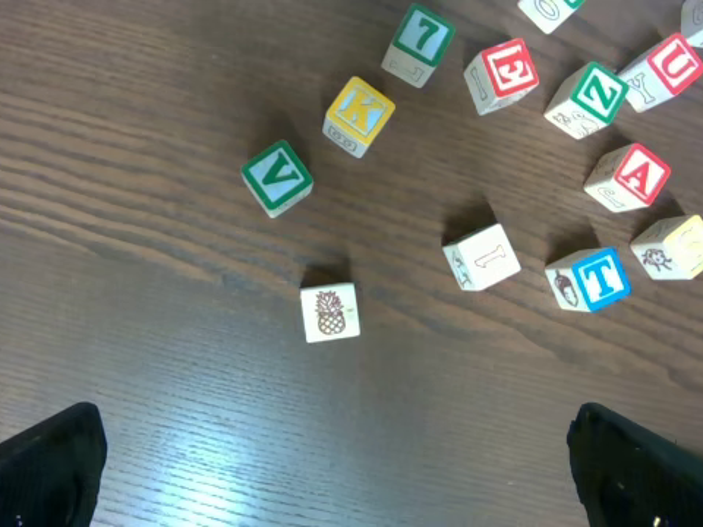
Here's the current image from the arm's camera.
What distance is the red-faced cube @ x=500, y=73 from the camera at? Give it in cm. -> 27.9
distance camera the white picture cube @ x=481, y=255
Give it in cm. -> 27.4
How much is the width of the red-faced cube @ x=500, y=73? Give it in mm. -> 38
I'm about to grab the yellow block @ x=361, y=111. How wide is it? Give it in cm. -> 3.0
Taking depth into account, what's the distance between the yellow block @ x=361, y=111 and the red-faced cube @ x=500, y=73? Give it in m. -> 0.087
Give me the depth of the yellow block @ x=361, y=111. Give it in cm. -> 26.9
